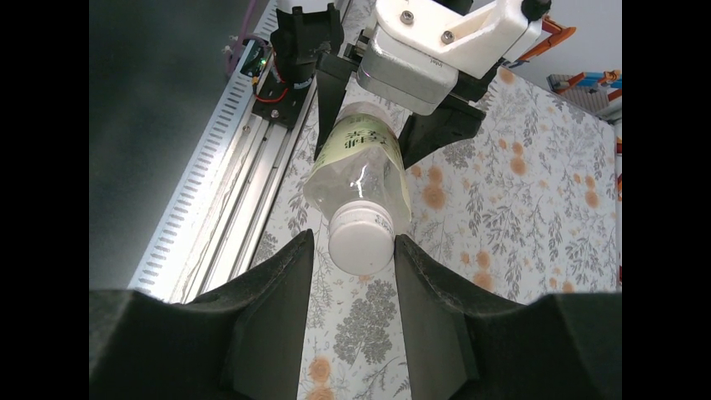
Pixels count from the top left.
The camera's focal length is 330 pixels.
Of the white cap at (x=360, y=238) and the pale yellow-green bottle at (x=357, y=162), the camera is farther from the pale yellow-green bottle.
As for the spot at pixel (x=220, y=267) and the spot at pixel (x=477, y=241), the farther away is the spot at pixel (x=477, y=241).
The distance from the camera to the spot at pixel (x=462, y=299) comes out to 3 inches.
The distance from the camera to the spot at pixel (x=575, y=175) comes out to 28 inches.
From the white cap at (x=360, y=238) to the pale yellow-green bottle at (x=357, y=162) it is 2 inches.
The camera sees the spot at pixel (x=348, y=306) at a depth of 19 inches.
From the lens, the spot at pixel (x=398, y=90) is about 6 inches away.
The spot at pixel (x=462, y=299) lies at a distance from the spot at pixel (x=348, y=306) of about 17 inches.
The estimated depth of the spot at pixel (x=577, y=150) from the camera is 29 inches.
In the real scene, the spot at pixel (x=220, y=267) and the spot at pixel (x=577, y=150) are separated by 31 inches, point to point.
